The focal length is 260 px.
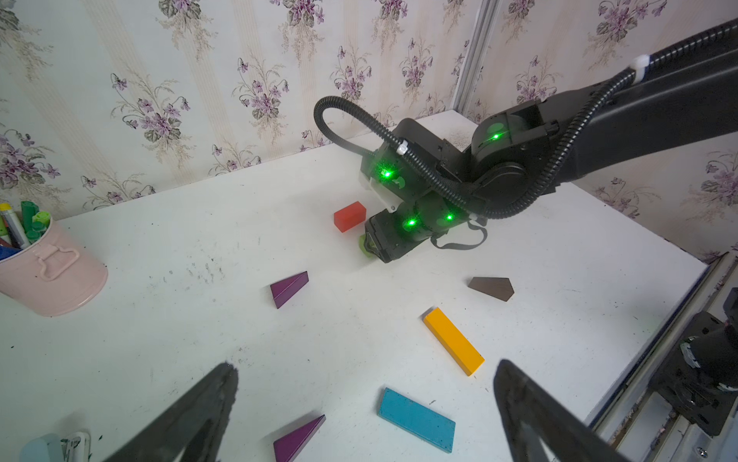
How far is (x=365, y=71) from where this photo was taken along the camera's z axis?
0.69 m

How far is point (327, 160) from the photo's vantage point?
66.1 centimetres

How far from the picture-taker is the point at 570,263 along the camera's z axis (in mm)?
503

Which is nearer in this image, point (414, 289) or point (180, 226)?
point (414, 289)

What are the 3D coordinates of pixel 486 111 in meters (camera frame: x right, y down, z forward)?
(0.410, -0.390, 0.911)

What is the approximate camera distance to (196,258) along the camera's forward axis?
17.74 inches

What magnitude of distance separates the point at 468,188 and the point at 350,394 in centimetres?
28.1

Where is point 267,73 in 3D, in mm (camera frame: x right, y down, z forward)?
(-222, -322, 562)

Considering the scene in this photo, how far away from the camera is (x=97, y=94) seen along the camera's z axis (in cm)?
42.8

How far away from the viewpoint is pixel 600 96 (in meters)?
0.18

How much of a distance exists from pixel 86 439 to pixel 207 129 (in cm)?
49.9

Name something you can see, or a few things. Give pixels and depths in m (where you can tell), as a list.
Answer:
- green block (364,243)
- red block (350,215): 0.500 m

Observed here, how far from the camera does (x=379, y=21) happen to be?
632 millimetres

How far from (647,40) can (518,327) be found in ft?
2.07

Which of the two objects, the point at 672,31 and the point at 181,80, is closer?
the point at 181,80

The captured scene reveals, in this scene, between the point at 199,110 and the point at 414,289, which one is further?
the point at 199,110

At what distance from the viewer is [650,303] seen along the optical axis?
0.46 meters

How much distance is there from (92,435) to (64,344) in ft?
0.44
